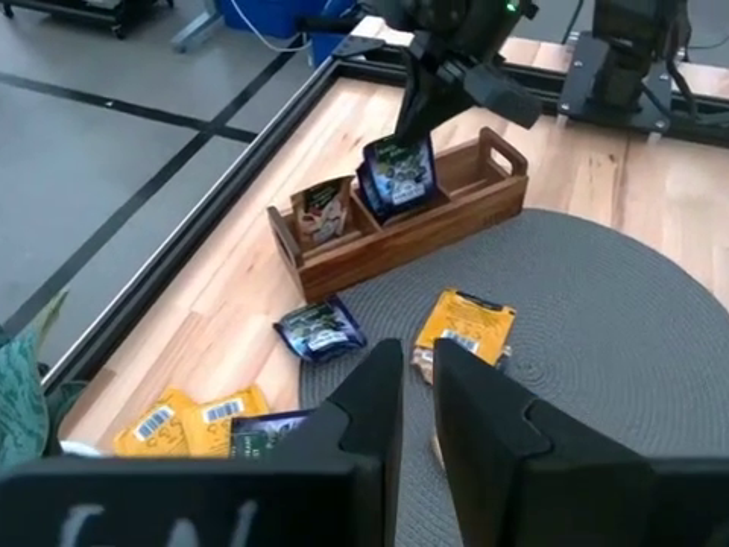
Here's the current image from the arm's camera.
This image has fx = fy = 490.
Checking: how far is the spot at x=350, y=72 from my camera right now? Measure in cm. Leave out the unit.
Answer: 69.0
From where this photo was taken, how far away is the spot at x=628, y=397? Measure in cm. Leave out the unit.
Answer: 37.8
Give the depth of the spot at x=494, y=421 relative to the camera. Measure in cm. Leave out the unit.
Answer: 6.8
